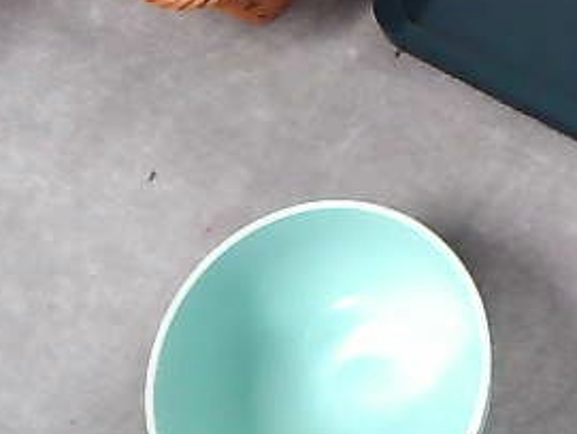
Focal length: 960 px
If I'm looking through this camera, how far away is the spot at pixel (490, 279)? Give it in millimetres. 355 millimetres
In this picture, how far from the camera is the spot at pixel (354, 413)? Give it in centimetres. 35.3 centimetres
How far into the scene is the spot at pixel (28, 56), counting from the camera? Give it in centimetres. 50.5 centimetres
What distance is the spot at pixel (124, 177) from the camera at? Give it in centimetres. 44.8 centimetres
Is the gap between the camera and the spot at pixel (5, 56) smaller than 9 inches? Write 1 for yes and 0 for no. 0
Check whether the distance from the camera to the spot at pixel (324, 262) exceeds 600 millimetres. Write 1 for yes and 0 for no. 0
